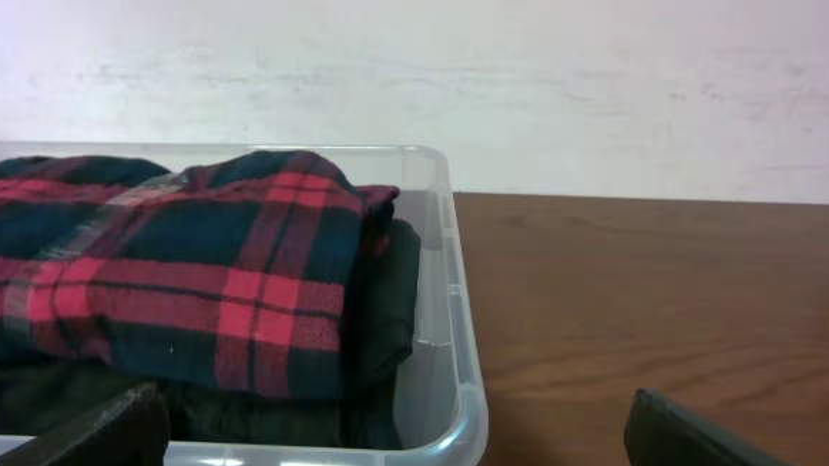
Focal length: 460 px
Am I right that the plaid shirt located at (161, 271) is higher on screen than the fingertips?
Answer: yes
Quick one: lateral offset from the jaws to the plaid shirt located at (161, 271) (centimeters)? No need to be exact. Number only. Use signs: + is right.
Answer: -10
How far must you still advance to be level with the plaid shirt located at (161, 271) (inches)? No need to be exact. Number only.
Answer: 4
